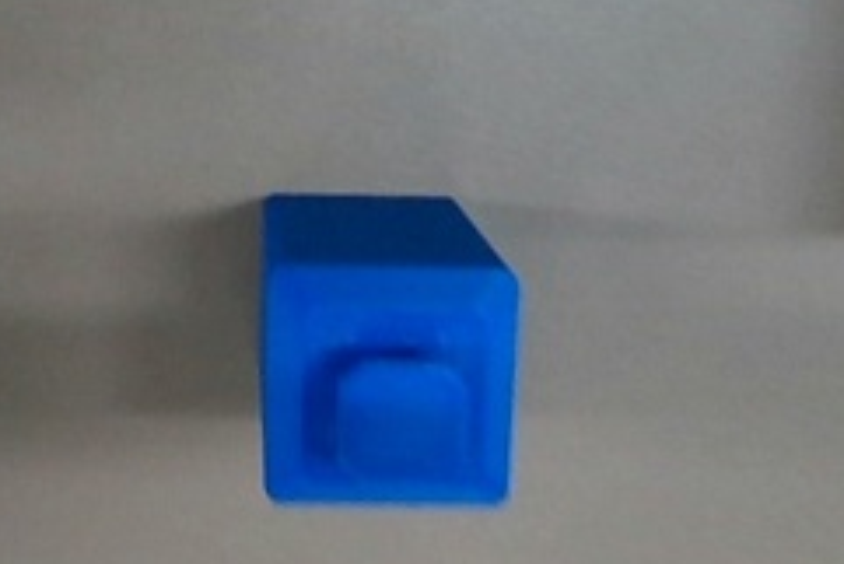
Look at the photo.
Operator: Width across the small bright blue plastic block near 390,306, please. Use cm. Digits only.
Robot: 4.6
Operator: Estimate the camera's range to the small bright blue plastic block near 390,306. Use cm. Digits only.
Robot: 24.4
